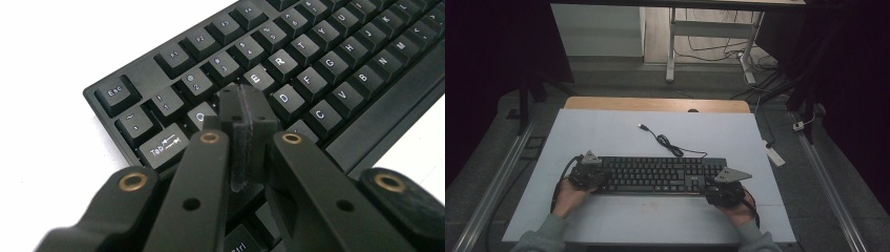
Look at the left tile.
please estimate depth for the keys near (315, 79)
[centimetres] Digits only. 13
